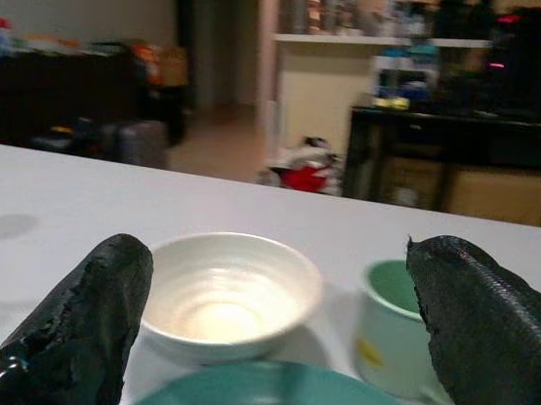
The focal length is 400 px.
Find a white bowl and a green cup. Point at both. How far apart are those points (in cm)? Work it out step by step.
White bowl: pixel (228, 293), depth ~ 36.4 cm
Green cup: pixel (394, 361), depth ~ 26.7 cm
Offset in the image plane ~ 12.1 cm
Depth offset = 36.4 - 26.7 = 9.7 cm
Straight-line distance = sqrt(offset in the image plane**2 + depth offset**2) = sqrt(12.1**2 + 9.7**2) = 15.5 cm
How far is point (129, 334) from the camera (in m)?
0.083
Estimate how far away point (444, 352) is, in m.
0.086
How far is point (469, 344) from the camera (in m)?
0.076
